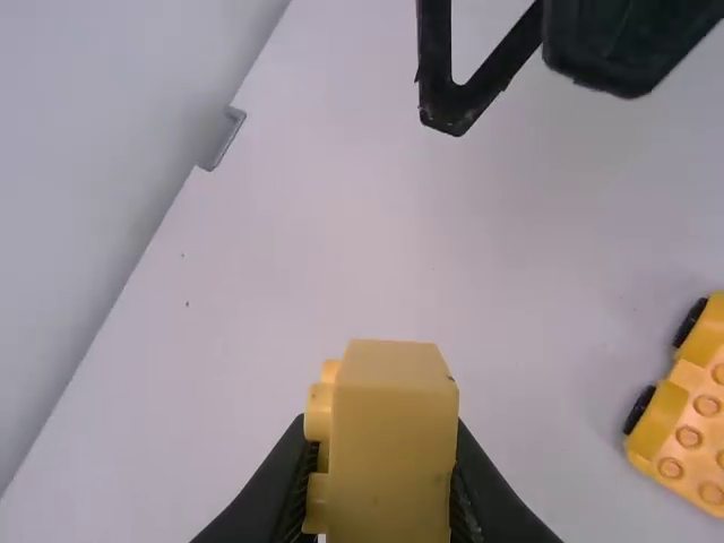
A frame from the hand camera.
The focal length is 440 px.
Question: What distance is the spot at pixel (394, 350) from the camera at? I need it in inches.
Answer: 3.4 inches

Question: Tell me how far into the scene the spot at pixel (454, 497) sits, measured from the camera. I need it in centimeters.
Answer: 6.2 centimeters

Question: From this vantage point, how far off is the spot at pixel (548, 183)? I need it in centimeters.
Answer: 26.9 centimeters

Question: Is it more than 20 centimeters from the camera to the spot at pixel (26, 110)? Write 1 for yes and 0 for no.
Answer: 1

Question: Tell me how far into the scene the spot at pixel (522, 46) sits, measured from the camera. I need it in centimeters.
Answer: 13.0 centimeters

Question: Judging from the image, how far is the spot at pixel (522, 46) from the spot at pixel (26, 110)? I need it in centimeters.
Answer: 37.3 centimeters

